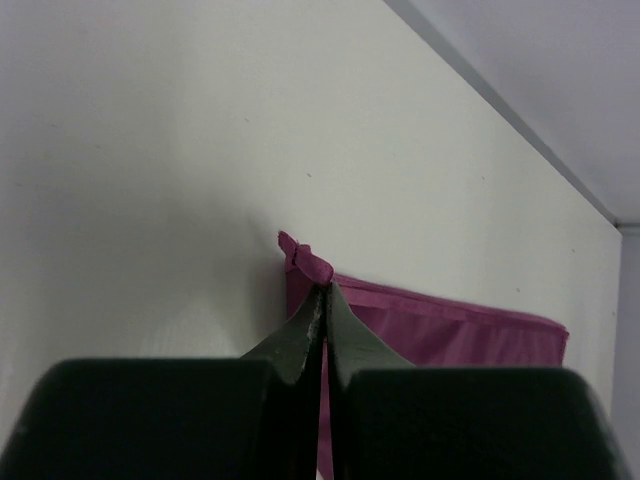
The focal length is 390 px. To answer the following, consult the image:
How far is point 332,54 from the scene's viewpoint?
20.0 cm

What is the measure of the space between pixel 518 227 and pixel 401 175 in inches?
7.39

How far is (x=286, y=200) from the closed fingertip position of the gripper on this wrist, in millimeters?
52

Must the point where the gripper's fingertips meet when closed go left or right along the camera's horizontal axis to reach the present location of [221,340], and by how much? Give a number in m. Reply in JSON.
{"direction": "left", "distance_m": 0.041}

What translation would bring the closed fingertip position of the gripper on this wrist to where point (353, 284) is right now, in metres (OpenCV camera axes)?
(0.017, 0.004, 0.061)

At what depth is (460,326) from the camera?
0.957 feet

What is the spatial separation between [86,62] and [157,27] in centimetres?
3.0

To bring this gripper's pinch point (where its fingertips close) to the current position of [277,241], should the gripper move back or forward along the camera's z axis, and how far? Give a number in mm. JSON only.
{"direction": "forward", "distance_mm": 29}

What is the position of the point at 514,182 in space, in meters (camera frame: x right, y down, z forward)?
(0.174, -0.055, 0.359)

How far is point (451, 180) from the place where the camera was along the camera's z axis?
0.926 ft

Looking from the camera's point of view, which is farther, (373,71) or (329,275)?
(373,71)

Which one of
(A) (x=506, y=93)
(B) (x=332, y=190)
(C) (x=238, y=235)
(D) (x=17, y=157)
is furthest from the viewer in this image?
(A) (x=506, y=93)

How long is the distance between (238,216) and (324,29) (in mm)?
108

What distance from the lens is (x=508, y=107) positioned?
1.144 feet

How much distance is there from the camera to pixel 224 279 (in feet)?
0.526

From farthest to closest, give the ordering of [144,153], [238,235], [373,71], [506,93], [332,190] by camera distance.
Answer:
[506,93], [373,71], [332,190], [238,235], [144,153]

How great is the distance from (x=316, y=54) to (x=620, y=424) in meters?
0.843

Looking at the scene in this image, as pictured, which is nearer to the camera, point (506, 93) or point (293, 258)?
point (293, 258)

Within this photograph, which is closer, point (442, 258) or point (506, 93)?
point (442, 258)

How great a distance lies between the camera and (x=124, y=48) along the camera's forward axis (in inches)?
5.24

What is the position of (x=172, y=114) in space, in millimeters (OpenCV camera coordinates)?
(-57, -47, 145)

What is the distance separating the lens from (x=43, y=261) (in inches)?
4.68

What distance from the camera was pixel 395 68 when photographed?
0.236m

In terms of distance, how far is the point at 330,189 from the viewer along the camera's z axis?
0.201 m

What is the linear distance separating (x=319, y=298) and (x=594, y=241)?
58.9 centimetres

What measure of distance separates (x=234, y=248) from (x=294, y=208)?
0.120ft

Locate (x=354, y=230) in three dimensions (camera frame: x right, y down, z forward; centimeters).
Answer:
(1.6, -0.6, 21.3)
